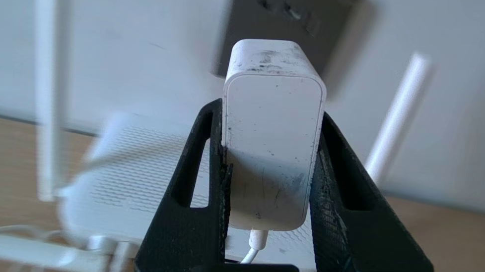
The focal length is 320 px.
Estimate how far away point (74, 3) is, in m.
0.250
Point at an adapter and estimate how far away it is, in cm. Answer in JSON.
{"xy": [272, 136], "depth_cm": 9.7}
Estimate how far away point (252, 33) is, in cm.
25.0
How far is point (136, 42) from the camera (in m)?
0.267
